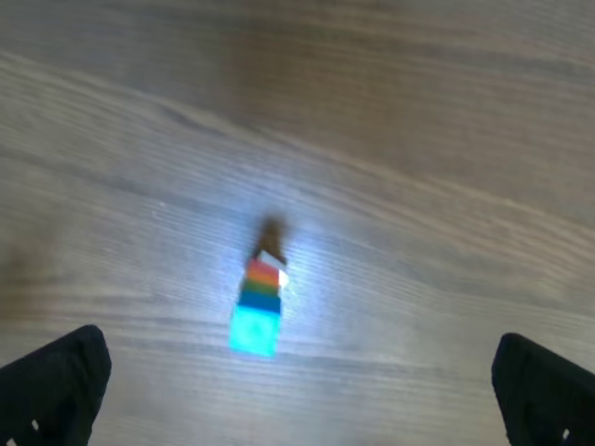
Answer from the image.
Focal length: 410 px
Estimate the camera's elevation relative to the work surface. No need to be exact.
The camera is at 0.35 meters.
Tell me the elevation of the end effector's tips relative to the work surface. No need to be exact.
The drop is 0.25 meters.
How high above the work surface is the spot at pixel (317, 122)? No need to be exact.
It's 0.00 meters up.
